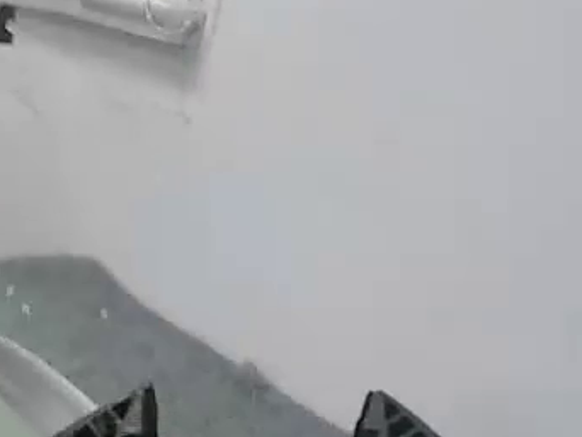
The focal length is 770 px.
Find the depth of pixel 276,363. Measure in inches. about 24.3 inches
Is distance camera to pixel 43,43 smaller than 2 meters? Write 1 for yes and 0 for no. 1
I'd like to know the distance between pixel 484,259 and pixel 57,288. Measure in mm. about 392 millimeters
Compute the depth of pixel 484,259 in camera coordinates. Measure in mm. about 503 millimeters
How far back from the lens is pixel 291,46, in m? about 0.592 meters
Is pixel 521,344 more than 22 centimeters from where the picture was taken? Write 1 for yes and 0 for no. 1
